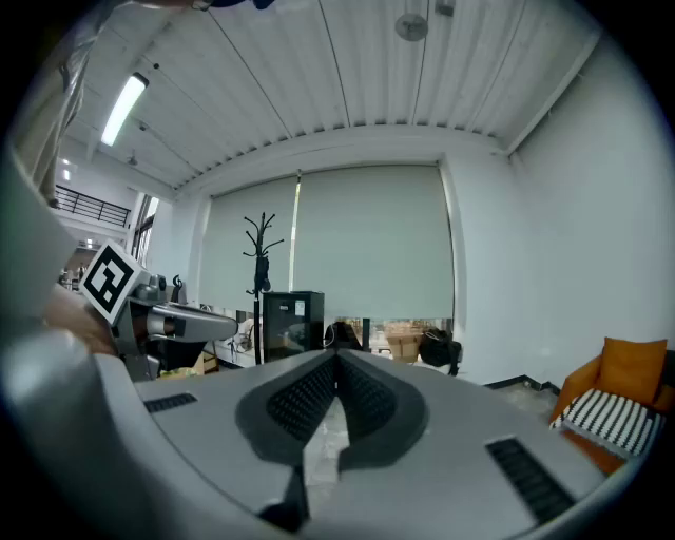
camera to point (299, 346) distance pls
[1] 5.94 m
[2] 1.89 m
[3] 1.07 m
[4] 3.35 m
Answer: [3] 1.07 m
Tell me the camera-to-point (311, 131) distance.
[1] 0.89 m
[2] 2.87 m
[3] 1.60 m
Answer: [3] 1.60 m
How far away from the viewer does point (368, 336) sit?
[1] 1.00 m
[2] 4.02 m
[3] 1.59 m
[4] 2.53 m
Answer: [3] 1.59 m
